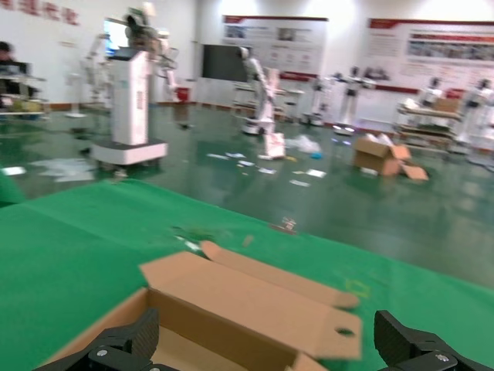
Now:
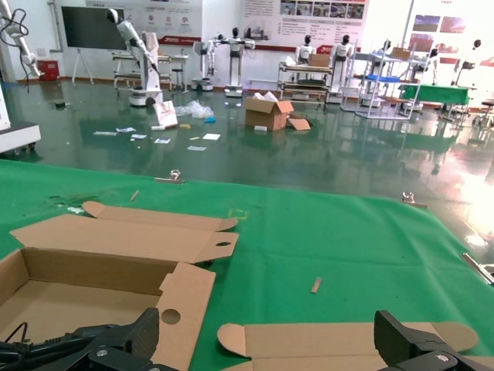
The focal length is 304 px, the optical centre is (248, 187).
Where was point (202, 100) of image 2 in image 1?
[311, 134]
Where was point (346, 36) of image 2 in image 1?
[486, 81]
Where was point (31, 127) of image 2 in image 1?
[161, 144]
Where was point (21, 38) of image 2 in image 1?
[170, 71]
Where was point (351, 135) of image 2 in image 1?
[477, 192]
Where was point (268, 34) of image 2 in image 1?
[390, 74]
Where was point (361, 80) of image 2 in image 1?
out of view
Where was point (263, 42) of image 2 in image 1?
[382, 83]
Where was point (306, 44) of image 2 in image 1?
[431, 86]
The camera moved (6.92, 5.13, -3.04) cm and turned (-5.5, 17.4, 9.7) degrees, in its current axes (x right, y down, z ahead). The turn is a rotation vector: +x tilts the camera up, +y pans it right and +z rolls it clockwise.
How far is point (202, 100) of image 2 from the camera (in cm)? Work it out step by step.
In image 1: (311, 134)
Lens distortion: small
Corrected for the turn = (311, 134) rotated by (5.5, -17.4, -9.7) degrees = (206, 102)
Parallax in x = 206 - 202 = 4 px, too small to triangulate
Depth ~ 544.1 cm
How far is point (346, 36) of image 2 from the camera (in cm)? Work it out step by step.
In image 1: (486, 81)
Lens distortion: small
Corrected for the turn = (486, 81) rotated by (5.5, -17.4, -9.7) degrees = (349, 39)
Parallax in x = 349 - 346 = 3 px, too small to triangulate
Depth ~ 526.7 cm
